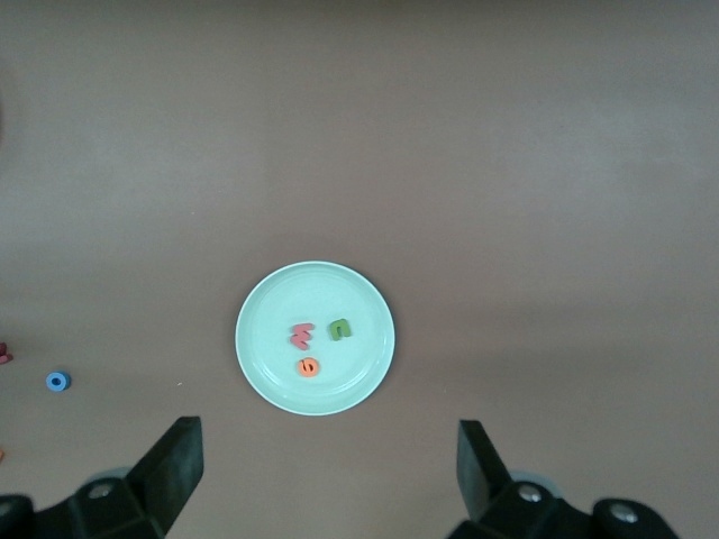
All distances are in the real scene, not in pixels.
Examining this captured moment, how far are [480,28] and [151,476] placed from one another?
1.904ft

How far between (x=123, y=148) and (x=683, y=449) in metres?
0.846

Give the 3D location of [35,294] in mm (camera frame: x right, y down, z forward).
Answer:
(-416, 30, 547)

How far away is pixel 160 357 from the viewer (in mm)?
562

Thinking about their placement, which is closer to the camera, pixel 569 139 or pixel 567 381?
pixel 569 139

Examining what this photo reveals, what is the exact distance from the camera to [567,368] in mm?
583

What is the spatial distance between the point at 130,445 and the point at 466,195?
55.0 cm

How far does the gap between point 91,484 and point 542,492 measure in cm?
11.0

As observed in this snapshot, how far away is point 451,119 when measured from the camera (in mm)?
540

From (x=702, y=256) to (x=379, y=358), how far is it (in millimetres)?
450

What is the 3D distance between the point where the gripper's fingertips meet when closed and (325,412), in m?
0.412

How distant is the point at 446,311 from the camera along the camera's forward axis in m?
0.568

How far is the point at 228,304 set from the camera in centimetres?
55.7

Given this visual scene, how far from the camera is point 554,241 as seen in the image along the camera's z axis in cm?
56.2

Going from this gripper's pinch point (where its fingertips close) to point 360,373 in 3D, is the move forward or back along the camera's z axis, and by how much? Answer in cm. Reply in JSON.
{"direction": "forward", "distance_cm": 40.0}

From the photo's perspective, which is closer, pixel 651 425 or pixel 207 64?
pixel 207 64

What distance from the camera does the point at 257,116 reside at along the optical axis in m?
0.531

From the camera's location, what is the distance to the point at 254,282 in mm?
555

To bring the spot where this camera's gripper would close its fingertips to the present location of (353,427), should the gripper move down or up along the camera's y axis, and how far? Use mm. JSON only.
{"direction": "down", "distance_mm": 149}

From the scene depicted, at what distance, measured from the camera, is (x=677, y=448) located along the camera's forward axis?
23.62 inches

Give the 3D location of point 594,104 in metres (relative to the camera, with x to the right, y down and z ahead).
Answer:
(0.294, -0.210, 0.544)

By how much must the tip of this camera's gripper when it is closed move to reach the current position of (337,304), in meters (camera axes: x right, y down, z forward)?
(-0.021, -0.017, 0.392)

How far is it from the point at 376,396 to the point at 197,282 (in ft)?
0.909

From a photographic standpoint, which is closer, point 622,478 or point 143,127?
point 143,127

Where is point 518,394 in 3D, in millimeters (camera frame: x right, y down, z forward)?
(211, 167, 584)
